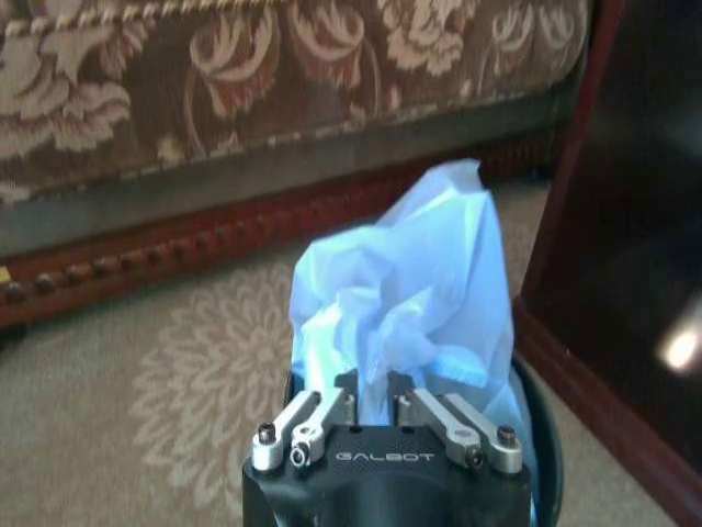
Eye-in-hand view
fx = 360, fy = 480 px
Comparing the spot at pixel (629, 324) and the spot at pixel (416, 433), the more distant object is the spot at pixel (629, 324).
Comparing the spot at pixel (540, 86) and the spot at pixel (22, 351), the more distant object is the spot at pixel (540, 86).
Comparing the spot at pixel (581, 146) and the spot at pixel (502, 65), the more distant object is the spot at pixel (502, 65).
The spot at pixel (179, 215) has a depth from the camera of 26 inches.
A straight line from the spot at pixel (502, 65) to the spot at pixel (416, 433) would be 32 inches long.
